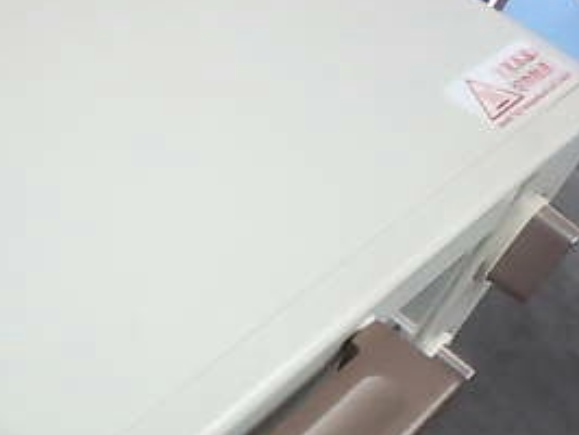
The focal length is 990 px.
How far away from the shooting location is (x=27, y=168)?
232 mm

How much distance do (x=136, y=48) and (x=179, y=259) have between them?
8.0 cm

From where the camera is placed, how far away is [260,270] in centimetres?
23.2

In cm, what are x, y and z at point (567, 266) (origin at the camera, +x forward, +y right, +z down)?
(61.2, 16.4, 3.0)

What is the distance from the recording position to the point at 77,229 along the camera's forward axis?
22.3 cm

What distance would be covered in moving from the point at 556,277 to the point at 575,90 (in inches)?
11.23

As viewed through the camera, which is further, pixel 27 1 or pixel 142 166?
pixel 27 1

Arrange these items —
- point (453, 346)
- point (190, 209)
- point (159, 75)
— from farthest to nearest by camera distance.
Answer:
point (453, 346)
point (159, 75)
point (190, 209)

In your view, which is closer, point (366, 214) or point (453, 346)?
point (366, 214)

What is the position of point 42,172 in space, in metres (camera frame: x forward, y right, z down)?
(0.233, -0.059, -0.011)

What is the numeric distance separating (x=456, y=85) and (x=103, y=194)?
0.129 m

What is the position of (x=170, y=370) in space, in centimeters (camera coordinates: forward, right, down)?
(20.2, -2.4, 3.2)

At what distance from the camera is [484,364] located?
1.732 ft

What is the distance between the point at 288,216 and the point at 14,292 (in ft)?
0.245

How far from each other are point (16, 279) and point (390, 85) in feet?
0.463

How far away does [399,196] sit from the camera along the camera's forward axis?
0.877ft

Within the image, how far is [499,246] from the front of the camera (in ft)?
1.111

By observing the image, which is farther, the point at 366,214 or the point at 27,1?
the point at 27,1

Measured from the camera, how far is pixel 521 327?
55.8 cm

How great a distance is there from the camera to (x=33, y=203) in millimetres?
224

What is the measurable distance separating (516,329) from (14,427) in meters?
0.415

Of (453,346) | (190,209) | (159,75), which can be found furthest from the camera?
(453,346)

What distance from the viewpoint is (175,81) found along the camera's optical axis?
274mm
